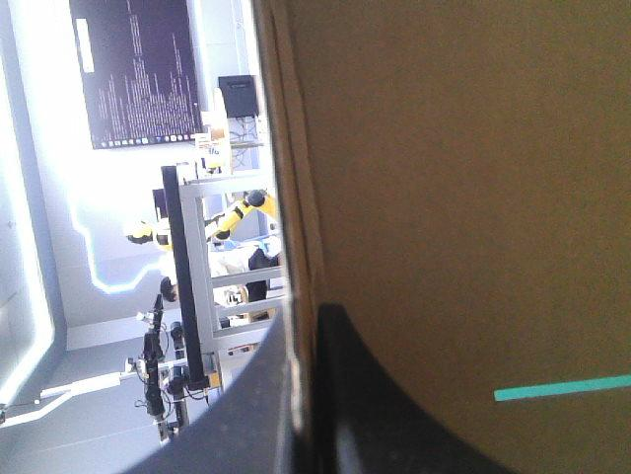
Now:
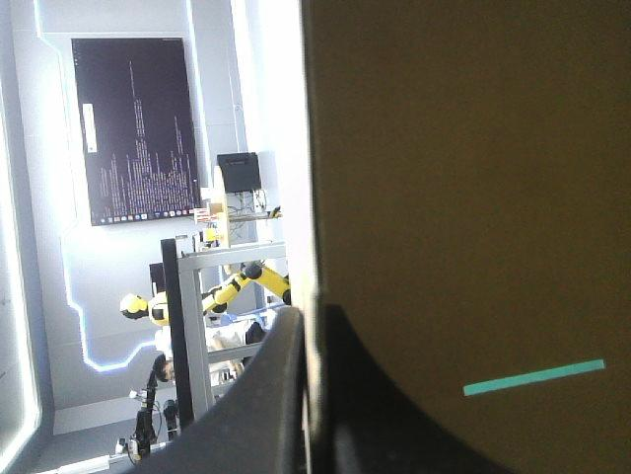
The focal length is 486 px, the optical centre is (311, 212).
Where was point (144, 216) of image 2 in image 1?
[145, 141]
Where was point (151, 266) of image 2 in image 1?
[154, 191]
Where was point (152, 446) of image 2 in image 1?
[160, 365]
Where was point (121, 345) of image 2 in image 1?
[128, 267]
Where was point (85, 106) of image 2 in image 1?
[78, 21]
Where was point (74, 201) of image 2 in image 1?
[73, 124]
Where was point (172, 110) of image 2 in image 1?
[169, 27]
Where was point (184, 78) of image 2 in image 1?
out of view
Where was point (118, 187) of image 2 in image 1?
[118, 109]
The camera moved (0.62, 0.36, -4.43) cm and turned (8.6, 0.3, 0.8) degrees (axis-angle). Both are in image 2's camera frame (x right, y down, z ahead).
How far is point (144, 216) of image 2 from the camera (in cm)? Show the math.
In image 1: (145, 141)
Lens distortion: small
Corrected for the turn = (145, 141) rotated by (-8.6, -0.3, -0.8) degrees = (143, 217)
Shift in x = 143 - 144 = -1 px, too small to triangulate
Estimated depth ≈ 467.8 cm
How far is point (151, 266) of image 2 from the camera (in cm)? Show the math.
In image 1: (154, 191)
Lens distortion: small
Corrected for the turn = (154, 191) rotated by (-8.6, -0.3, -0.8) degrees = (151, 266)
Shift in x = 151 - 151 = 0 px, too small to triangulate
Estimated depth ≈ 452.1 cm
